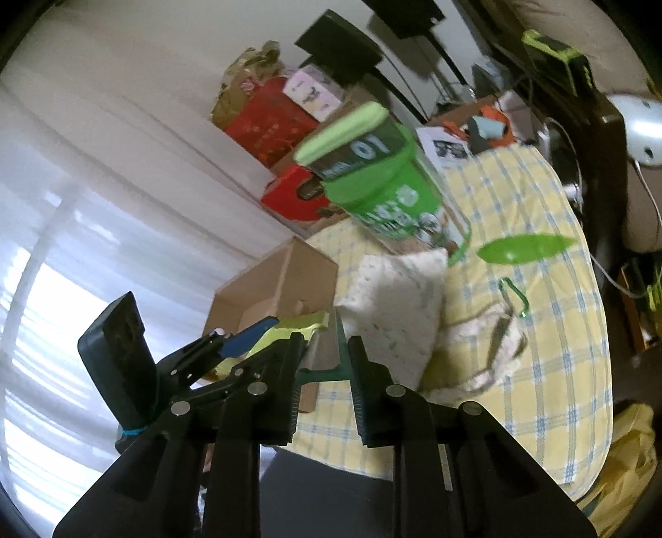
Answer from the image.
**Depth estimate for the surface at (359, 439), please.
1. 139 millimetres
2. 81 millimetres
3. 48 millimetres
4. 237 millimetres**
4

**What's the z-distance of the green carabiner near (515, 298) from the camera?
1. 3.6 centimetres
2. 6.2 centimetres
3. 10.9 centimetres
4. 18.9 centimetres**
4

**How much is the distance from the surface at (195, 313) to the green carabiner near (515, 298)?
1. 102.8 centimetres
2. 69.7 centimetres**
2

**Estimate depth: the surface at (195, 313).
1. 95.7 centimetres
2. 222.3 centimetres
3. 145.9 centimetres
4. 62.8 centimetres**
4

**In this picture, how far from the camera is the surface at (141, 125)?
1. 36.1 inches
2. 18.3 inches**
2

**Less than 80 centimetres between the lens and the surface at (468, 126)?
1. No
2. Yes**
2

